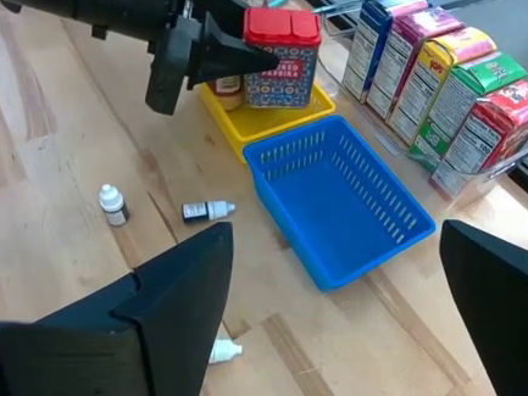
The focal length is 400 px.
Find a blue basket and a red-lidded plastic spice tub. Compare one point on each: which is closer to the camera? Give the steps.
Blue basket: pixel (348, 213), depth: about 40.0 cm
Red-lidded plastic spice tub: pixel (282, 31), depth: about 33.2 cm
Comparison: 33.2 < 40.0
Closer to the camera: red-lidded plastic spice tub
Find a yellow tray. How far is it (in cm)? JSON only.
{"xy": [246, 123], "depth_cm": 45.1}
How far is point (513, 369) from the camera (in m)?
0.076
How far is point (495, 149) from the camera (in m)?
0.353
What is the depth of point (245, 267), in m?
0.352
